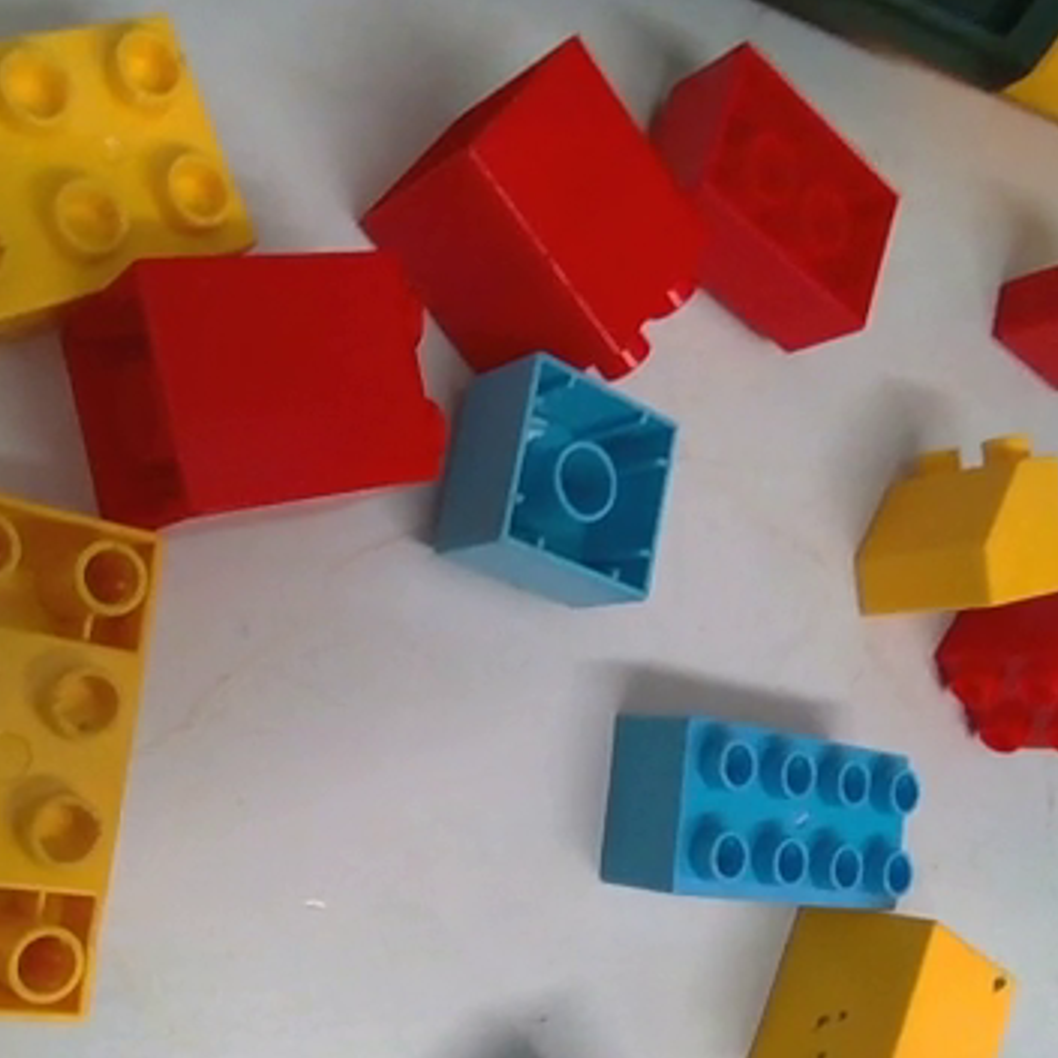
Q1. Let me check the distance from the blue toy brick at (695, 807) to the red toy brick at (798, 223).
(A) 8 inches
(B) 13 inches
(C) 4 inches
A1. C

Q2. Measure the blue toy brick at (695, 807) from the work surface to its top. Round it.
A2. 1 inch

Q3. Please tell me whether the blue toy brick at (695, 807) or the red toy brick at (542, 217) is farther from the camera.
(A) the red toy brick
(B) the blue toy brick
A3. B

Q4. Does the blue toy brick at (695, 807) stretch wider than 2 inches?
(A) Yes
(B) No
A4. B

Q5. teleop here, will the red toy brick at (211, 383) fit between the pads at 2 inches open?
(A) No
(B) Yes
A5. B

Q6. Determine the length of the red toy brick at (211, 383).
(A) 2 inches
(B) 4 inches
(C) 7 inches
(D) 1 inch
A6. A

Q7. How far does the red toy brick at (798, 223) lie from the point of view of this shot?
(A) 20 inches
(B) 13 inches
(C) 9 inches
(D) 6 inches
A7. C

